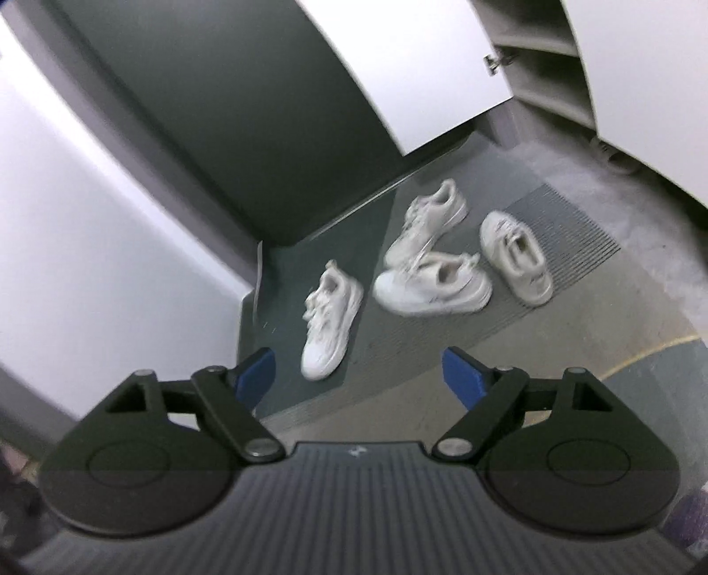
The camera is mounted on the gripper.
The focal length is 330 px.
Can you tell how far the point at column 558, row 85 is from the camera? Report lengths in inches. Reply in plain English.
Answer: The z-distance from the camera to the point at column 558, row 85 is 25.9 inches.
From the camera's point of view, which is nearer: the point at column 408, row 23 or the point at column 606, row 249? Reply in plain English.
Answer: Weighing the point at column 408, row 23 against the point at column 606, row 249 for camera distance, the nearer is the point at column 606, row 249.
What distance separates the point at column 384, row 147 from the camera? Report lengths in inches. Reply in plain English.
Answer: The estimated depth of the point at column 384, row 147 from the camera is 40.6 inches.
Give me the range from the camera to the point at column 318, row 167. Report lengths in inches. Reply in plain English.
Answer: In this image, the depth of the point at column 318, row 167 is roughly 41.3 inches.
